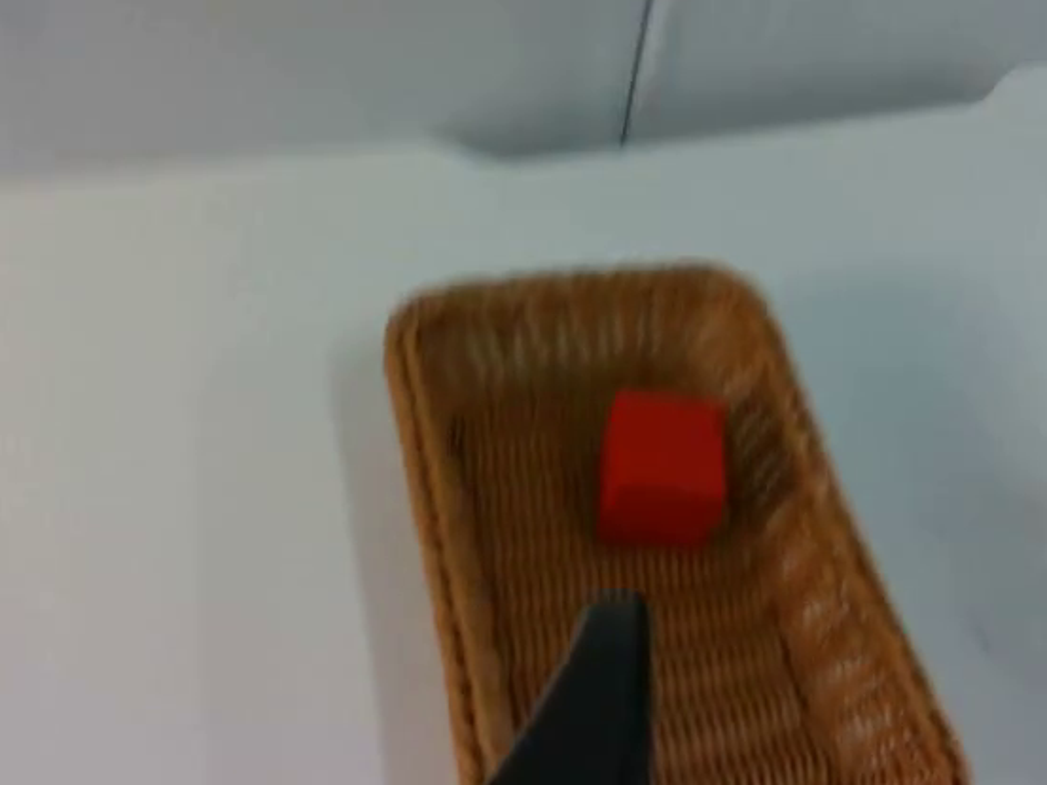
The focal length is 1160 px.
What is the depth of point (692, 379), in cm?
59.5
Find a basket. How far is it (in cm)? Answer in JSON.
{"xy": [786, 676], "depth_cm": 50.8}
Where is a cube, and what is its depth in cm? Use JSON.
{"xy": [661, 464], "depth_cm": 49.9}
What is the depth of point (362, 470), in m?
0.56
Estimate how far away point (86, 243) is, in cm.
61.9
